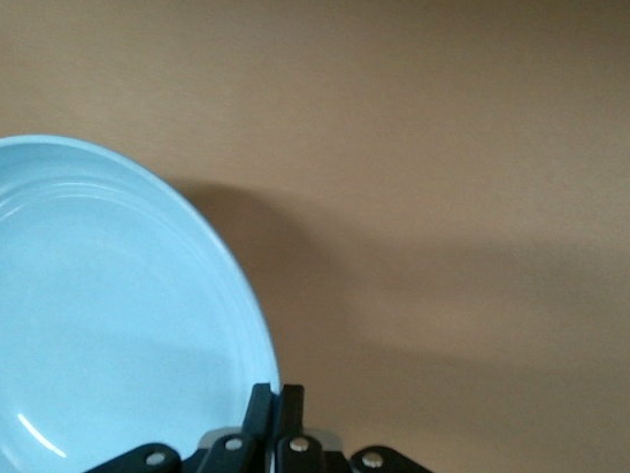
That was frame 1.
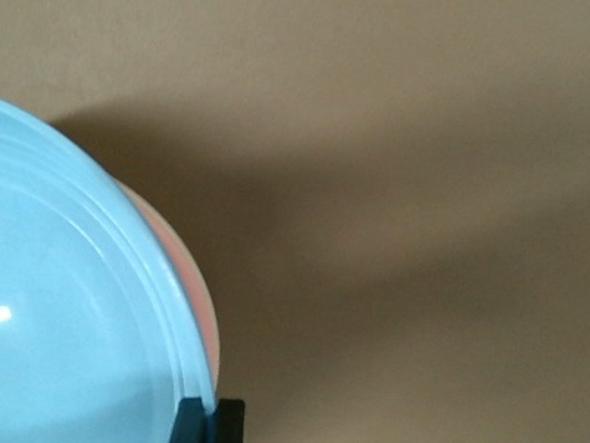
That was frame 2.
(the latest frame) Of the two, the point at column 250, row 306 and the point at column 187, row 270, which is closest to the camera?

The point at column 187, row 270.

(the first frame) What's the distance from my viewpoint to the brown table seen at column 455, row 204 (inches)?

10 inches.

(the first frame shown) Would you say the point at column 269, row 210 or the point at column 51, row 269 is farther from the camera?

The point at column 269, row 210.

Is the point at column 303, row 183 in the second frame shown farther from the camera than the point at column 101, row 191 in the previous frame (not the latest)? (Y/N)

Y.

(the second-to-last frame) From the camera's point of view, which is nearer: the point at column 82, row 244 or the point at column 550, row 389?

The point at column 82, row 244.

